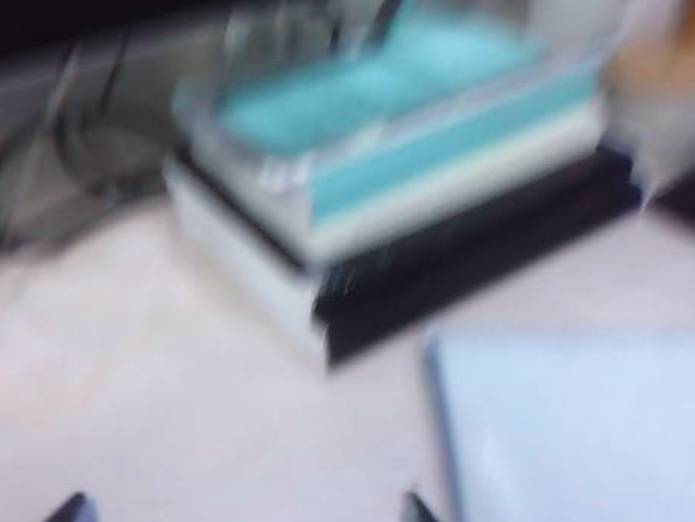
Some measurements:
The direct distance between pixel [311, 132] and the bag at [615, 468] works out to 253 mm.
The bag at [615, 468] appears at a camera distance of 344 mm.
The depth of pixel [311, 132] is 432 mm.
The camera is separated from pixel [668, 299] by 447 mm.
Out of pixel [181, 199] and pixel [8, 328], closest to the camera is pixel [8, 328].
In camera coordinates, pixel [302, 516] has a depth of 324 mm.
